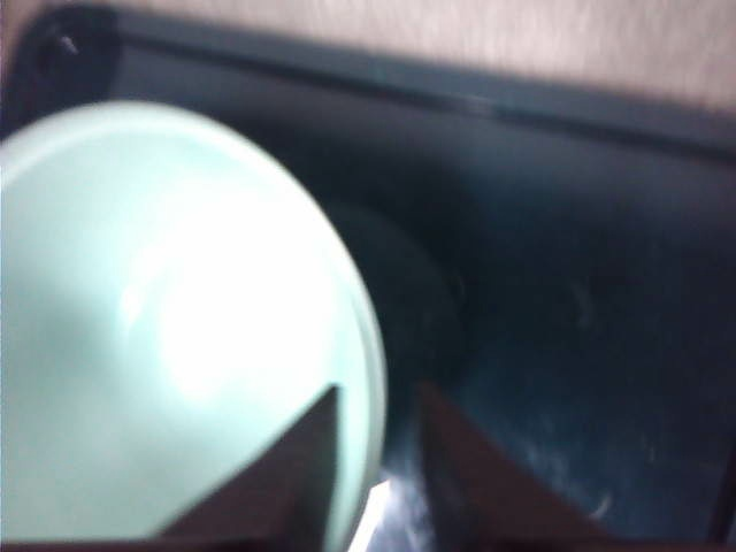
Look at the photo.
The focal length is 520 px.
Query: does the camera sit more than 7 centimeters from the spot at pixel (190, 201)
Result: yep
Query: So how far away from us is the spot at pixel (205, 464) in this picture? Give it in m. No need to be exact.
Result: 0.15
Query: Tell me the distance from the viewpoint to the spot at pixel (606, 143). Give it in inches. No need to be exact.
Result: 5
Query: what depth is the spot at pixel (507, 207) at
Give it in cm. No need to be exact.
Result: 14
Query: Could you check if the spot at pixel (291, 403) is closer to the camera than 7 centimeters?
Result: nope
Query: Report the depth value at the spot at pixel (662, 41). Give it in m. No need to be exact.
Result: 0.14
